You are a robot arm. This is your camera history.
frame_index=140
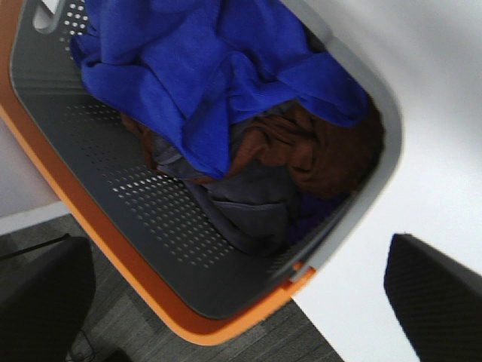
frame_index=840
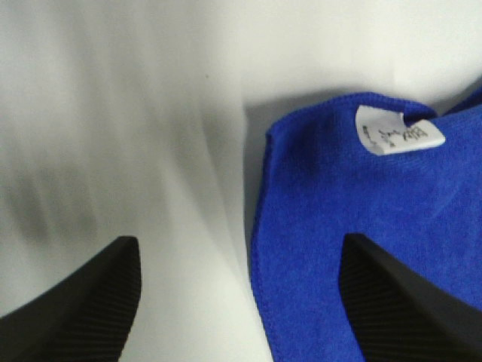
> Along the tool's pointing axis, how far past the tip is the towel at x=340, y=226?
For the fingertips to be even with the towel at x=340, y=226, the arm must advance 5.0 cm.
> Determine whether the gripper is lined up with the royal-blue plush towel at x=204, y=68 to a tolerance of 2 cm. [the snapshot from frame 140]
Nope.
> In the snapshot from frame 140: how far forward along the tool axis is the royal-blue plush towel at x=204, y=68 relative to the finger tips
Depth-wise, along the approach, the royal-blue plush towel at x=204, y=68 lies in front of the fingers by 32.8 cm.
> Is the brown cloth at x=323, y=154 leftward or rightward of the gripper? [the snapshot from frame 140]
To center on the brown cloth at x=323, y=154, the arm must translate right.
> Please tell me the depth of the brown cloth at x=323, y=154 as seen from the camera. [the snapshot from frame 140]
By my estimate, the brown cloth at x=323, y=154 is 37.7 cm from the camera.
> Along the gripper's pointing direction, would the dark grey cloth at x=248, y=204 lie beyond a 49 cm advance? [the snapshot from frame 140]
Nope.
